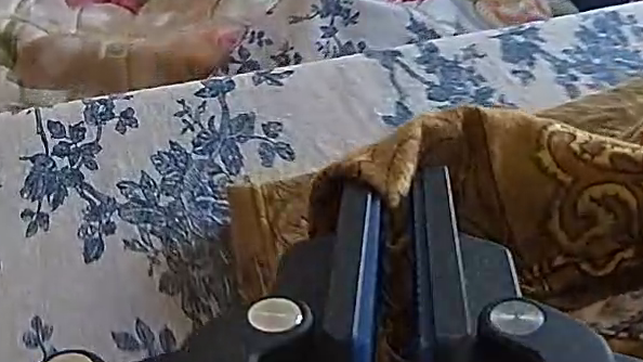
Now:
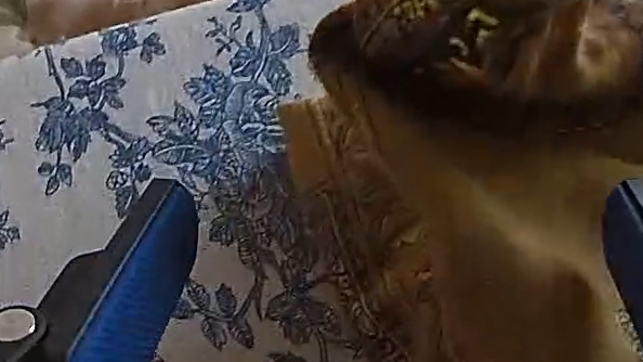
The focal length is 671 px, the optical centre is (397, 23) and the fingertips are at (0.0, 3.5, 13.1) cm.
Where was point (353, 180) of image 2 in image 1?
[281, 256]
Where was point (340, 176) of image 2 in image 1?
[271, 251]
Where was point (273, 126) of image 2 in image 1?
[222, 201]
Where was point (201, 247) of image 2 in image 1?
[151, 295]
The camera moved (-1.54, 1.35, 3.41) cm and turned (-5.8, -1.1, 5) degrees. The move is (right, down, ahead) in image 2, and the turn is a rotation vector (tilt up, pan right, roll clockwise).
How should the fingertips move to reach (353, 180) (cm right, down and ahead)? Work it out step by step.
Same point in image 1: (281, 256)
Lens distortion: too large to triangulate
Depth by eye ≈ 17.5 cm
Right of the camera = (x - centre x) * depth / focal length = (353 - 397) * 17.5 / 671 = -1.1 cm
Down from the camera = (y - centre y) * depth / focal length = (180 - 23) * 17.5 / 671 = 4.1 cm
Offset = (right, down, depth) - fingertips = (-1.1, 4.1, 17.5) - (0.0, 3.5, 13.1) = (-1.1, 0.6, 4.4) cm
Would the fingertips close on that exact spot? no
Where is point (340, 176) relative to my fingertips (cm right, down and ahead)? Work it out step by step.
Same point in image 1: (271, 251)
Lens distortion: too large to triangulate
Depth by eye ≈ 17.8 cm
Right of the camera = (x - centre x) * depth / focal length = (340 - 397) * 17.8 / 671 = -1.5 cm
Down from the camera = (y - centre y) * depth / focal length = (176 - 23) * 17.8 / 671 = 4.1 cm
Offset = (right, down, depth) - fingertips = (-1.5, 4.1, 17.8) - (0.0, 3.5, 13.1) = (-1.5, 0.6, 4.7) cm
Would the fingertips close on that exact spot? no
